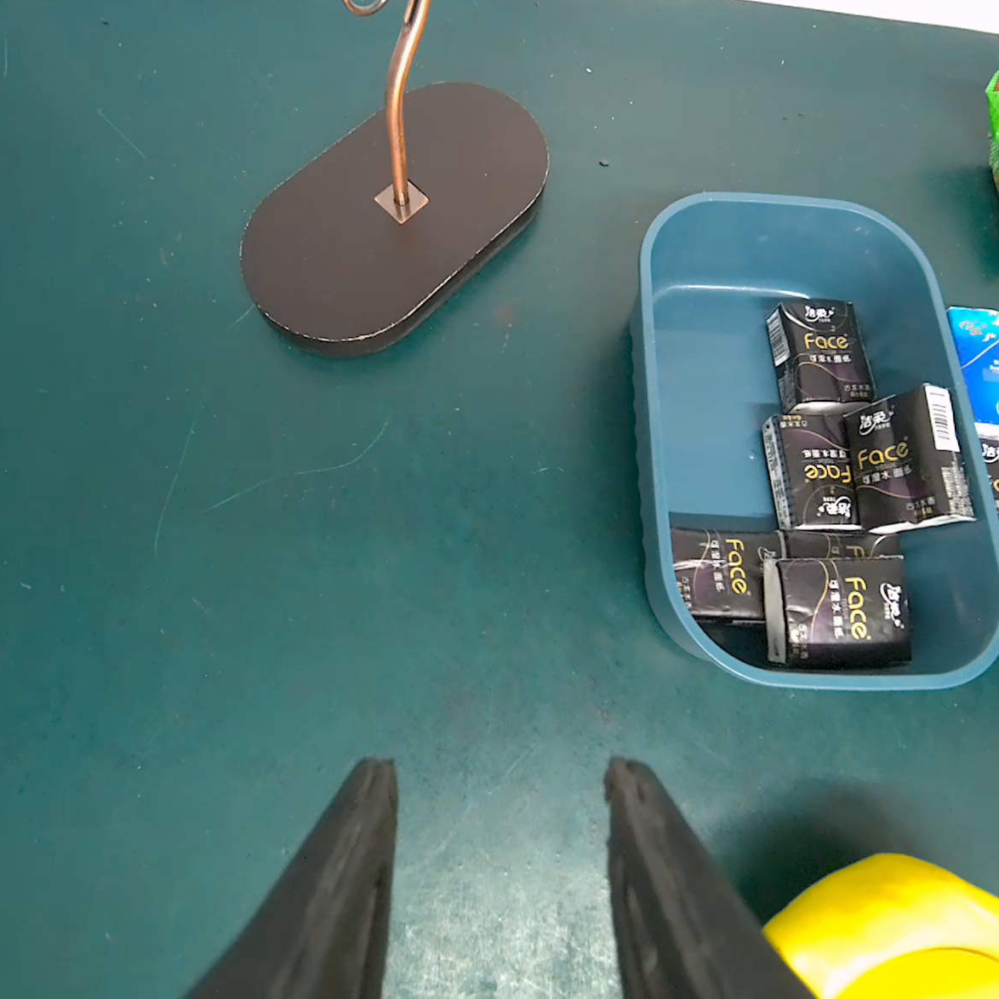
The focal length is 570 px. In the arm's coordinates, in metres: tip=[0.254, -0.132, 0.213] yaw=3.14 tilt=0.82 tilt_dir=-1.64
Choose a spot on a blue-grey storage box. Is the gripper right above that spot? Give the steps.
Blue-grey storage box: at (736, 252)
Where the gripper would land: (476, 729)
Gap right in the picture ≈ 0.153 m
Gap up in the picture ≈ 0.250 m
Picture right, in the arm's axes = (cos(yaw), sin(yaw)) = (cos(3.14), sin(3.14)) = (-1.000, 0.002)
Picture up, in the arm's axes = (-sin(yaw), cos(yaw)) = (-0.002, -1.000)
Move = gap right × picture right + gap up × picture up = 0.153 × (-1.000, 0.002) + 0.250 × (-0.002, -1.000) = (-0.153, -0.250) m
Goal = tip + move = (0.254, -0.132) + (-0.153, -0.250) = (0.101, -0.382) m
Length of the move = √((-0.153)² + (-0.250)²) = 0.293 m
Lined up (within 0.02 m)? 0.293 ≥ 0.02, so no
